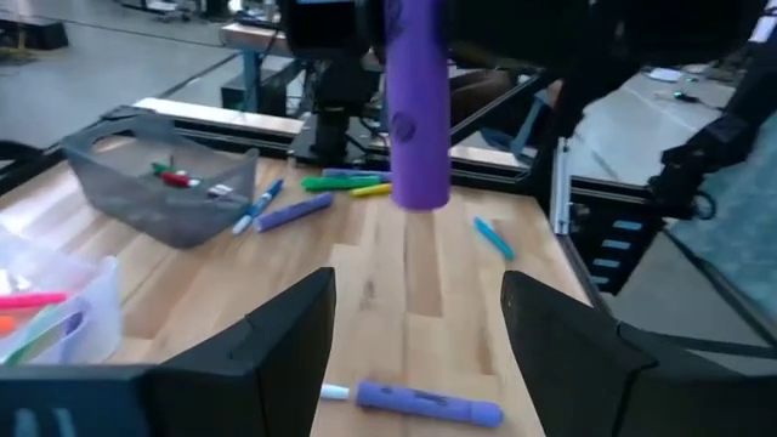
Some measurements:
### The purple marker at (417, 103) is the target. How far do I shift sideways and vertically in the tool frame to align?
0.3 centimetres to the left and 4.9 centimetres up

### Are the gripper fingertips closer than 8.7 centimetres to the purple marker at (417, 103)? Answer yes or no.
yes

